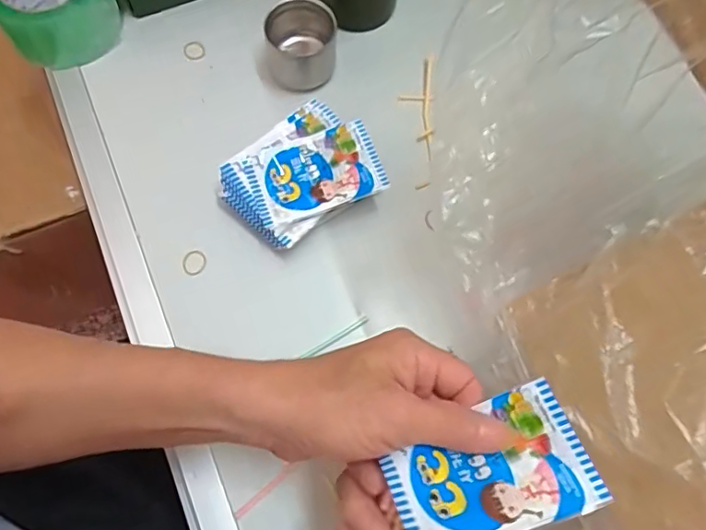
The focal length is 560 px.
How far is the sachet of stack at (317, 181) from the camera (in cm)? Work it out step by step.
Edges: (261, 193), (374, 150)
True span ≈ 9.6 cm
Apparent span = √((374 − 261)² + (193 − 150)²) = 121 px
Distance = focal length × true span ÷ apparent span = 560 × 9.6 ÷ 121 = 44.4 cm
